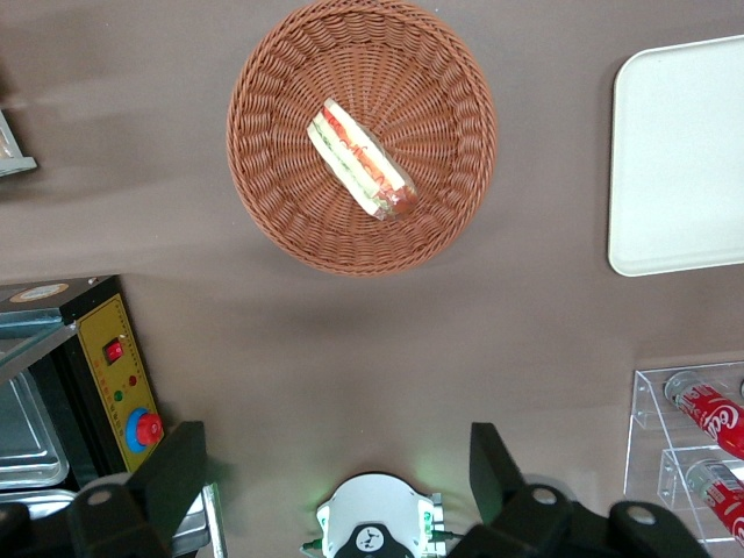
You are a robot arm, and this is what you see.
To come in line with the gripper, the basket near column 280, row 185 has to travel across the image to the right.
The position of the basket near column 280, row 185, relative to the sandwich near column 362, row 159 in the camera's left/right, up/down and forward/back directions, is 10.1 cm left, 0.5 cm down and 9.3 cm forward.
